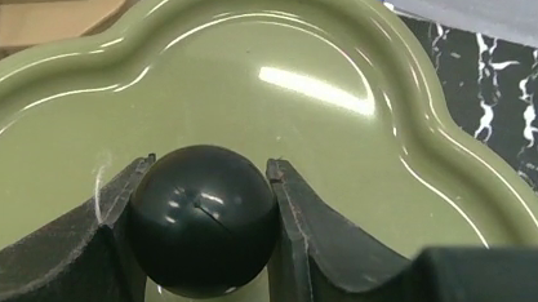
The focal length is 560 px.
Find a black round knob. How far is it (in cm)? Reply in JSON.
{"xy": [203, 208], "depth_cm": 10.9}
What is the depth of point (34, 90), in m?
0.19
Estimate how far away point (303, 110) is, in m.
0.19
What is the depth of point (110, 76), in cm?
19.5
